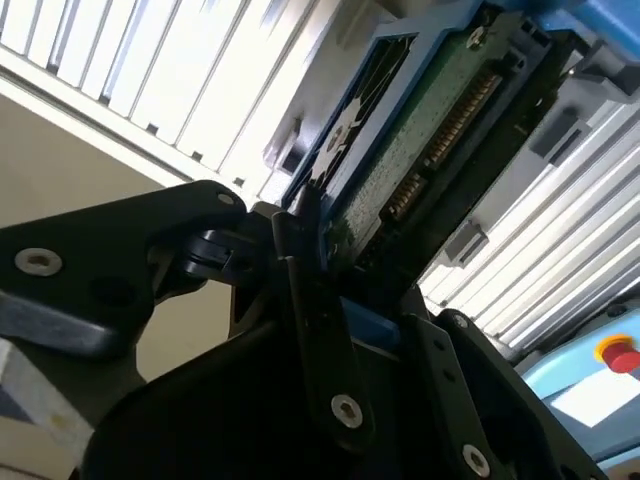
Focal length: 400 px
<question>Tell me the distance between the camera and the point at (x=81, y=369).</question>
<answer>Close to 6 cm.</answer>
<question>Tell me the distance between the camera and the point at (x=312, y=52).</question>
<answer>Close to 29 cm.</answer>
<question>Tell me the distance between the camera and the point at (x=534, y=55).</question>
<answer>Close to 9 cm.</answer>
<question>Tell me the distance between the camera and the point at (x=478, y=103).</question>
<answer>Close to 10 cm.</answer>
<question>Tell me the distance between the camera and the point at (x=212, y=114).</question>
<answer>Close to 32 cm.</answer>
